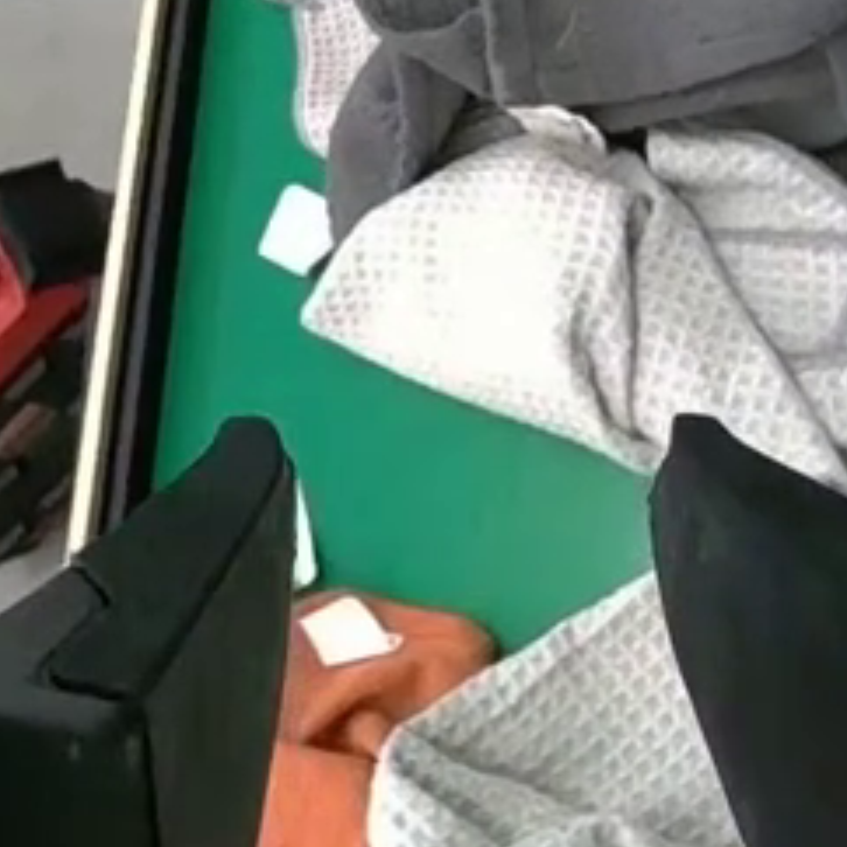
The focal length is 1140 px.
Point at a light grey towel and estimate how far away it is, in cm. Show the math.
Position in the image: (638, 271)
Edges: (647, 475), (706, 134)
Apparent span = sqrt((706 - 647)**2 + (475 - 134)**2) = 346 px
Real span ~ 12.3 cm
Depth = focal length * real span / apparent span = 1140 * 12.3 / 346 = 40.5 cm
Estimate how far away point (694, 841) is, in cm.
34.4
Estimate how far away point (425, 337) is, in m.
0.433
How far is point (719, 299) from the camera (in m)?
0.393
